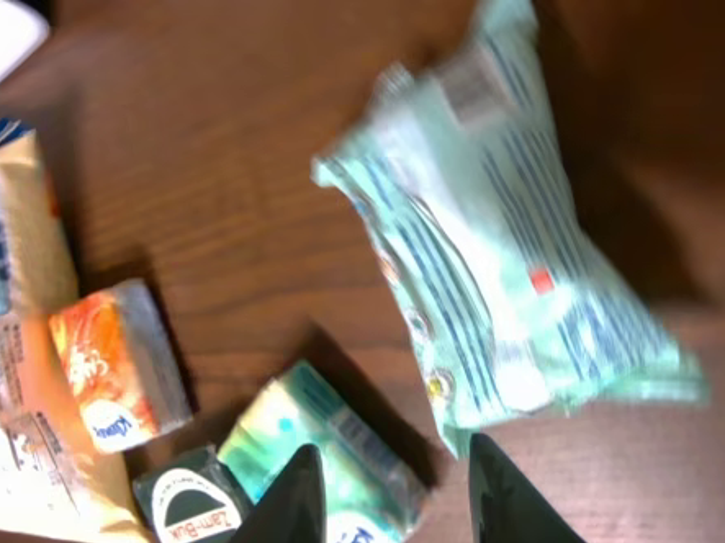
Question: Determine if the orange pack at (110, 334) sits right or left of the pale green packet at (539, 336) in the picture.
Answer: Left

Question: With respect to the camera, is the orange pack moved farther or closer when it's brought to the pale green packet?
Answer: Closer

